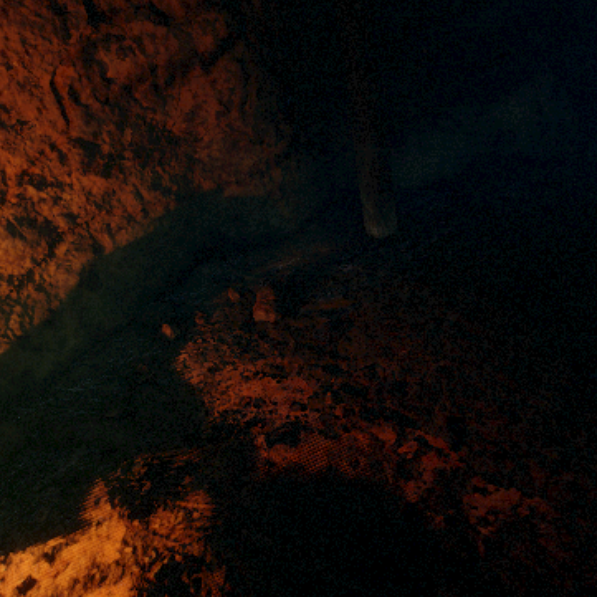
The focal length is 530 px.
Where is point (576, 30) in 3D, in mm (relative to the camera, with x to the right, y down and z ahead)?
(2636, -2553, 5045)

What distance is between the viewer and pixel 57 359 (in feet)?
13.2

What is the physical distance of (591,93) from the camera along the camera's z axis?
542 centimetres

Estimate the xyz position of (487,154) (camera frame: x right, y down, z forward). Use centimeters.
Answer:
(198, -153, 561)

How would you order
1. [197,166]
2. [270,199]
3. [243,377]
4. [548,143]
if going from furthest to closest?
1. [548,143]
2. [270,199]
3. [197,166]
4. [243,377]

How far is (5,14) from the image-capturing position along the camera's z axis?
3.21 m

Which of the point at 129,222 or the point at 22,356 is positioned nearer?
the point at 22,356

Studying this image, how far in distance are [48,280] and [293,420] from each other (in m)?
2.21

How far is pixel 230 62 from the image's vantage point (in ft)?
13.3

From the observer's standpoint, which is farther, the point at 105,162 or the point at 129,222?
the point at 129,222

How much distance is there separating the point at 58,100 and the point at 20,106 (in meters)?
0.26

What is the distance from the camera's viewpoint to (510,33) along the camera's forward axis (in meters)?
5.06

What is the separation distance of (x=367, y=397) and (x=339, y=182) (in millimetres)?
2884

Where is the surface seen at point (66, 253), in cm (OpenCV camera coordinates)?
(-180, -35, 406)

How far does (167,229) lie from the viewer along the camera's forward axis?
4.57 m

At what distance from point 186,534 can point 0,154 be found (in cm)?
284

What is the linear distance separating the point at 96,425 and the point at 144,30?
9.19ft

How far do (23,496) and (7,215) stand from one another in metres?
1.95

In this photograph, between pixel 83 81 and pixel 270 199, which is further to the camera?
pixel 270 199

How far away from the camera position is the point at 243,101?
14.2ft

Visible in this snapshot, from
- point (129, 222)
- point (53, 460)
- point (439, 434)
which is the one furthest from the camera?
point (129, 222)

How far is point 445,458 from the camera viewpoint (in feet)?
9.19

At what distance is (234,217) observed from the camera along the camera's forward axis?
16.6ft
